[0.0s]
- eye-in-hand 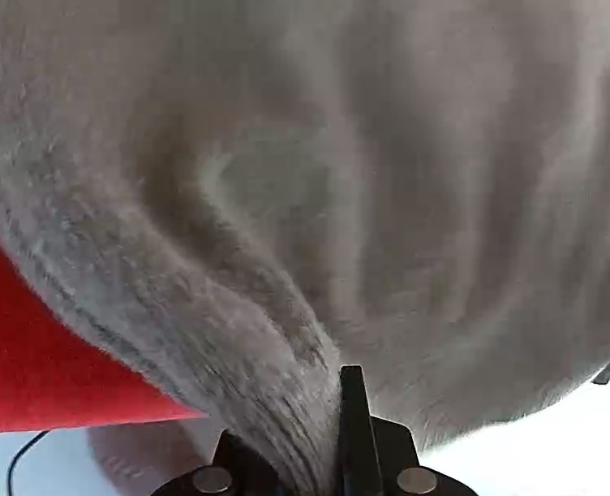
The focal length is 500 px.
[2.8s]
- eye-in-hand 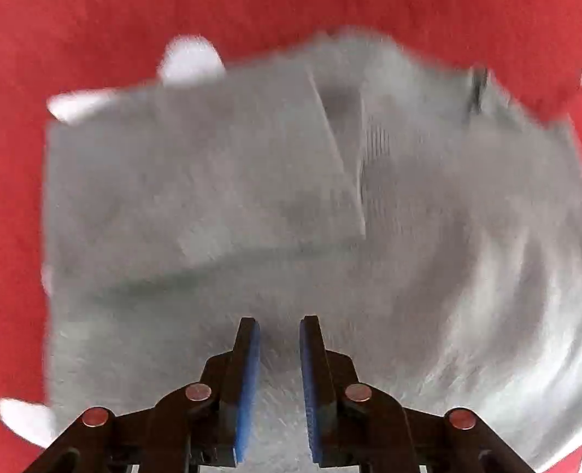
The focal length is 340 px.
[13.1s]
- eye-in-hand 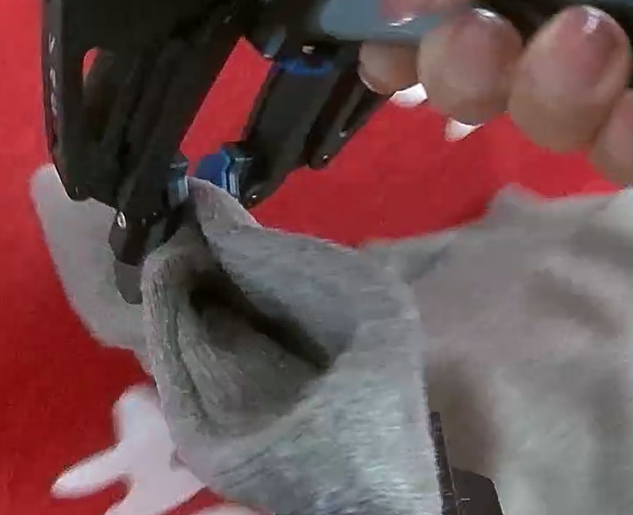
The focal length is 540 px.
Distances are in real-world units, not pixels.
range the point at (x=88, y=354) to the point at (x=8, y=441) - 11 cm
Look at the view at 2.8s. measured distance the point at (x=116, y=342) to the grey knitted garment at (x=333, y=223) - 13 cm
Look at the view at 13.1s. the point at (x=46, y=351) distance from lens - 36 cm
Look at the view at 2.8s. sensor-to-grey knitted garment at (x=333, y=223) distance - 17 cm
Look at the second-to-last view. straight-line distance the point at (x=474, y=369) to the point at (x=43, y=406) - 24 cm
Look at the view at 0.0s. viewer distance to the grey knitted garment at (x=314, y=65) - 13 cm
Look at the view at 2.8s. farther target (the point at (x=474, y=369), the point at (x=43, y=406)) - the point at (x=474, y=369)
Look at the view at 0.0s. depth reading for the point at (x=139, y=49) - 11 cm
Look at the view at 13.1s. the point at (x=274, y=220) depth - 36 cm
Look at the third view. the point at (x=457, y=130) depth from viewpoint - 37 cm
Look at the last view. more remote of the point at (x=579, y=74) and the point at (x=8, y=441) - the point at (x=8, y=441)
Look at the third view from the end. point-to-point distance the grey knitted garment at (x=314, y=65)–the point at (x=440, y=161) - 6 cm
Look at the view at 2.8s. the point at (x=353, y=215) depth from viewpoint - 17 cm
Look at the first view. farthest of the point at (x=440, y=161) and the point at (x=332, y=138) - the point at (x=440, y=161)
